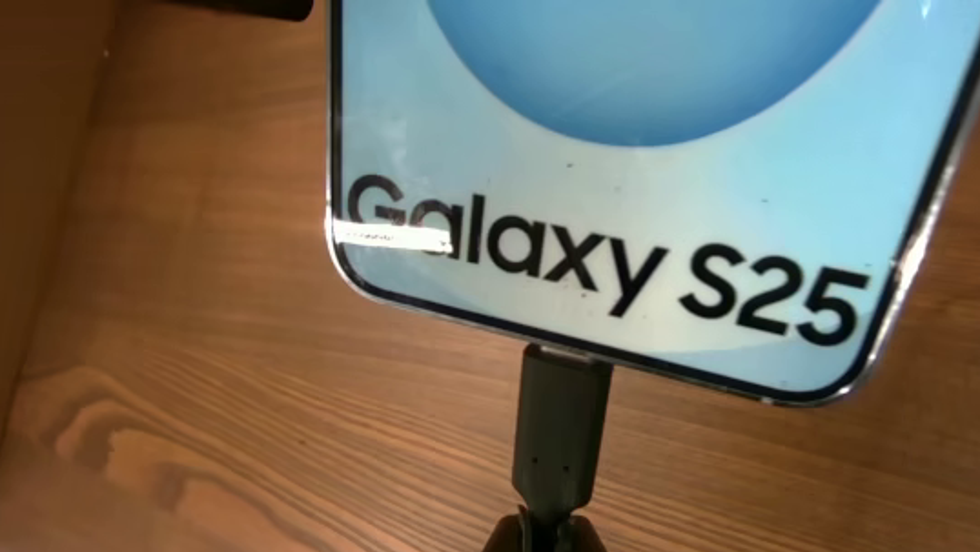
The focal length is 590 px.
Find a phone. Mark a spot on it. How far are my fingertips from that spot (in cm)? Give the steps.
Where the fingertips would meet: at (544, 543), depth ≈ 9.5 cm
Phone: at (643, 173), depth ≈ 6.6 cm
Ahead = object depth − fingertip depth = 6.6 − 9.5 = -2.9 cm
Right of the fingertips ≈ 1.1 cm
Down from the fingertips ≈ -5.2 cm
Total distance = √(ahead² + right² + down²) = √((-2.9)² + 1.1² + (-5.2)²) = 6.1 cm
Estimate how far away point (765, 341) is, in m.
0.067
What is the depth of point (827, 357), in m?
0.065
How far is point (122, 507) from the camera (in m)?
0.570
